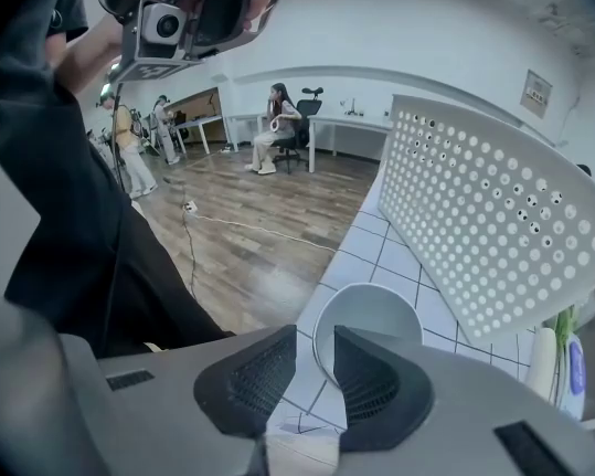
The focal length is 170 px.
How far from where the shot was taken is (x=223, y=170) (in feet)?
8.31

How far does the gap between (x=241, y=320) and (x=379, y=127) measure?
82.97 inches

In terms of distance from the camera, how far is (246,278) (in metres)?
1.12

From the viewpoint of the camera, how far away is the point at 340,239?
1.37m

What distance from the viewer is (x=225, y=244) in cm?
136.6

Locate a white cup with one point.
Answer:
[365,310]

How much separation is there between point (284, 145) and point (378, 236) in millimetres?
2271

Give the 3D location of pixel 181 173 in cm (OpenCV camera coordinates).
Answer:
(-210.7, -116.9, 265.9)

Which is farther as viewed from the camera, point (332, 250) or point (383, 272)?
point (332, 250)

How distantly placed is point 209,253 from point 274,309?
74.2cm

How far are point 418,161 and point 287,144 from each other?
2.28m

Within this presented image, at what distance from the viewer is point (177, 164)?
3.12 m

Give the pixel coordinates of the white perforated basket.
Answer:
[488,229]

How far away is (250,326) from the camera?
0.89 m

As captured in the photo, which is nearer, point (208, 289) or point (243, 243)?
point (208, 289)

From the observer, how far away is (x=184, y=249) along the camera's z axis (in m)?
1.35

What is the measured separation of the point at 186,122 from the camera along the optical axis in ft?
11.69

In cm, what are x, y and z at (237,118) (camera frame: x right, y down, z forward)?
(-110.9, -216.5, 264.6)

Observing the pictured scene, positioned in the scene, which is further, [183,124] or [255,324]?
[183,124]
